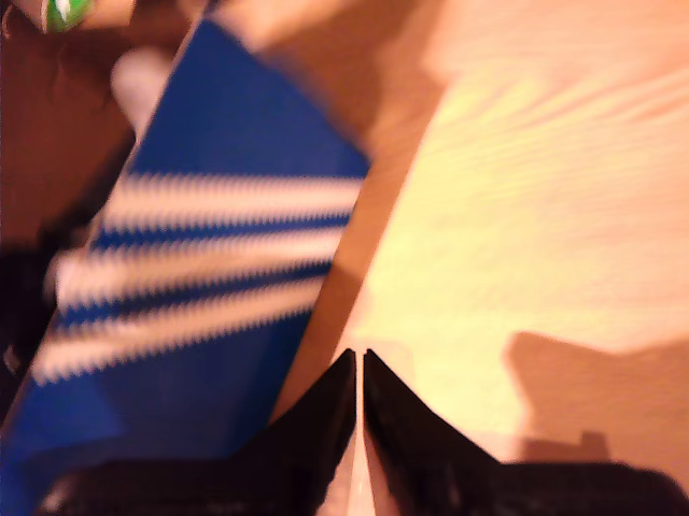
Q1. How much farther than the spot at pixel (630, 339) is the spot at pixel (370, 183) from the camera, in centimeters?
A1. 8.2

